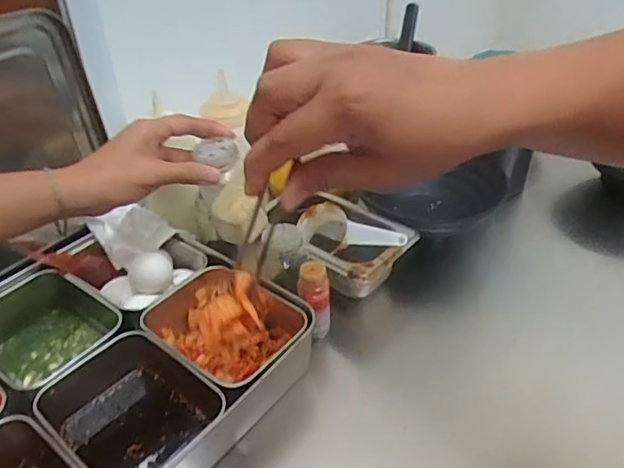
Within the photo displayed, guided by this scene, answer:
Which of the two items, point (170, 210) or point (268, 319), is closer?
point (268, 319)

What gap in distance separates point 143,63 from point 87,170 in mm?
247

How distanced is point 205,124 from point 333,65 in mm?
272

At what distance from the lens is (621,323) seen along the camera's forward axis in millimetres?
598

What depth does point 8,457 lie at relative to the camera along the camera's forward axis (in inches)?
16.46

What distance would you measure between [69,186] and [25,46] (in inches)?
7.33

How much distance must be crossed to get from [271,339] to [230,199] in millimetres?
142

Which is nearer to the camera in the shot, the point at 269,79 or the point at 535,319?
the point at 269,79

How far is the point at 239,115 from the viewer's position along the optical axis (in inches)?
23.05

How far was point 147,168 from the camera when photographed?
43.8 centimetres

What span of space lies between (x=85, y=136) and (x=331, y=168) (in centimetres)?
43.2

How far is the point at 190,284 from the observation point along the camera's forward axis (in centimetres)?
53.6

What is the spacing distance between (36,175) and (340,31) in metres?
0.80

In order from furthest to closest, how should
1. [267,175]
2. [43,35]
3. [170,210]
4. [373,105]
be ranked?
[170,210] → [43,35] → [267,175] → [373,105]

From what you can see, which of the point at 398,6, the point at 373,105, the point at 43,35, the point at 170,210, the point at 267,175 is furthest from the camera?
the point at 398,6

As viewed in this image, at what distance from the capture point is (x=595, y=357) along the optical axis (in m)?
0.60

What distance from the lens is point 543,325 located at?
62.1 cm

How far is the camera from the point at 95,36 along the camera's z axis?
1.893ft

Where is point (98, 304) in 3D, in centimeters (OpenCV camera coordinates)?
(-20.5, 6.8, 51.3)

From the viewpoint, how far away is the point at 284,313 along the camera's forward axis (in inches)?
20.42

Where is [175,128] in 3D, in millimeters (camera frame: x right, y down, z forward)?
(-119, -92, 467)

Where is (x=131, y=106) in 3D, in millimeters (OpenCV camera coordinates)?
(-228, -162, 676)

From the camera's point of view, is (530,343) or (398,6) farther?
(398,6)
